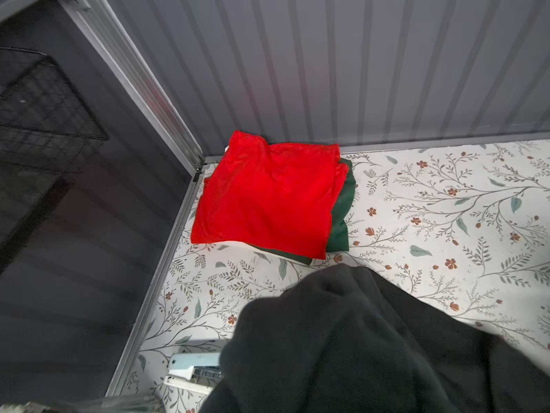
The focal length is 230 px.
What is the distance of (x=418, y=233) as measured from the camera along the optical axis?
38.3 cm

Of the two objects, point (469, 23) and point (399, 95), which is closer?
point (469, 23)

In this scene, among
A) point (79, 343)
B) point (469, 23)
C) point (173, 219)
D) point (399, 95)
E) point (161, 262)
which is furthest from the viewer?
point (173, 219)

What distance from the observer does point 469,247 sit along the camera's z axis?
0.351 metres

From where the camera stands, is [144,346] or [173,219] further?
[173,219]

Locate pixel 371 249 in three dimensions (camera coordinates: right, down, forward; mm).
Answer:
(166, 69, 390)

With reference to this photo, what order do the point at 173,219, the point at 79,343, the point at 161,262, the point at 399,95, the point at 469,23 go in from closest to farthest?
the point at 469,23 < the point at 79,343 < the point at 399,95 < the point at 161,262 < the point at 173,219

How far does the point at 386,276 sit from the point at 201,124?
0.508 m

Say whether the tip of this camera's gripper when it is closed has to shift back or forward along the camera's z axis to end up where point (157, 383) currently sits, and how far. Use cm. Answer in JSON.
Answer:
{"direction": "back", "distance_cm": 2.5}

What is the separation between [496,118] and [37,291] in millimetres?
821

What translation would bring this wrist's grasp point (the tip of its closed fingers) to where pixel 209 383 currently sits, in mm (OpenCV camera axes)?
(-94, 179, 233)

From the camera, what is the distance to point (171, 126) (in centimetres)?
56.3

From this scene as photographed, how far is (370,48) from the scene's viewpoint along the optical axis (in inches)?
14.99

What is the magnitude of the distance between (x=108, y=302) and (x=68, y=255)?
109 mm

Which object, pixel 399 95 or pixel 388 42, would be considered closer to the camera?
pixel 388 42

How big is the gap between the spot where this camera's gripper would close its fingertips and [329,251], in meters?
0.318

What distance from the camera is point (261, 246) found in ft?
1.322

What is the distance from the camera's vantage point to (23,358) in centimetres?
32.0

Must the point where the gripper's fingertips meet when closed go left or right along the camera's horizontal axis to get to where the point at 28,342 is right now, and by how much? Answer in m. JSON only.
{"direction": "left", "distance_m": 0.330}

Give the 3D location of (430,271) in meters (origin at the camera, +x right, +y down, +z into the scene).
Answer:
(0.244, 0.094, 0.348)

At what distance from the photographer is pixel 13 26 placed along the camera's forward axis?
317mm

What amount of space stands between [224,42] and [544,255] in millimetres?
599

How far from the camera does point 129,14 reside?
40.8 centimetres

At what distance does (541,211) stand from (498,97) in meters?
0.204

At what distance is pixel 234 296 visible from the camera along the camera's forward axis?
16.11 inches

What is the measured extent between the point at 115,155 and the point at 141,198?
0.309ft

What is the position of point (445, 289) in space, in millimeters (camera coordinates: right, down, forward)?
(254, 115, 330)
